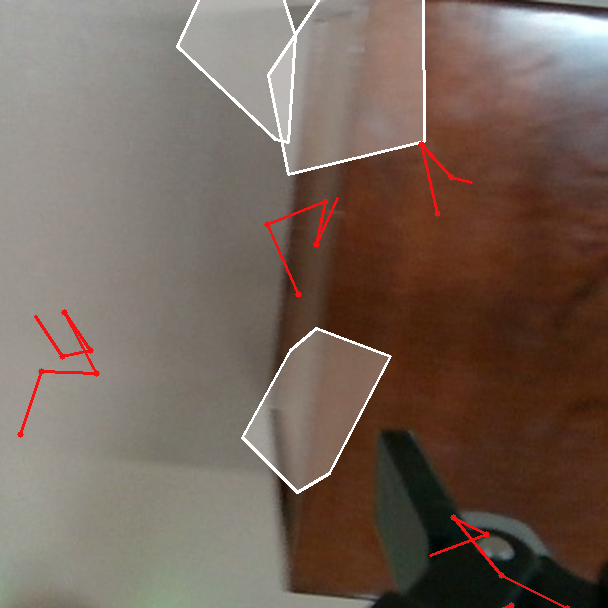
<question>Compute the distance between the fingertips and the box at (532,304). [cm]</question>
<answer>~27.2 centimeters</answer>
